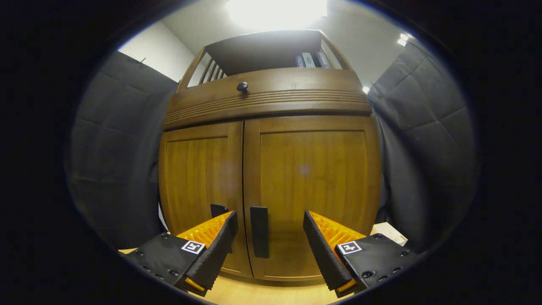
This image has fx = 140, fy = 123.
Prompt: How much farther than pixel <247, 97> is pixel <299, 54> from the camera? (Unit: cm) Reply in plain English.
Response: Something like 18.6 cm.

Prompt: So how far away from us is pixel <222, 252> in this picture? (Unit: cm) Reply in plain English.
Response: It's 7.9 cm away.

Prompt: What distance separates pixel <300, 211> from pixel <222, 252>? (Unit: cm) Reply in plain English.
Response: Somewhere around 17.5 cm.

Prompt: Let me know whether pixel <385, 196> is farther from the camera than 36 cm. Reply YES or NO.
Response: YES

